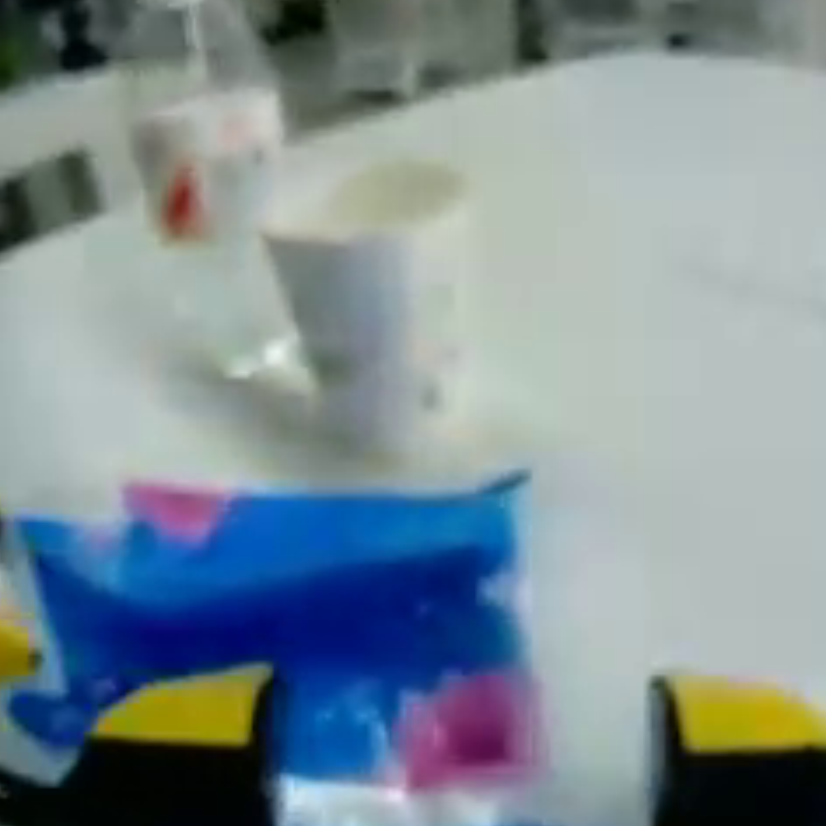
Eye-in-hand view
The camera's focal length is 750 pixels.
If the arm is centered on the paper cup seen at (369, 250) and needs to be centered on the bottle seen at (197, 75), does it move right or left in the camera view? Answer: left
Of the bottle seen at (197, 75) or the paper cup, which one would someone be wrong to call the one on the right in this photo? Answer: the bottle
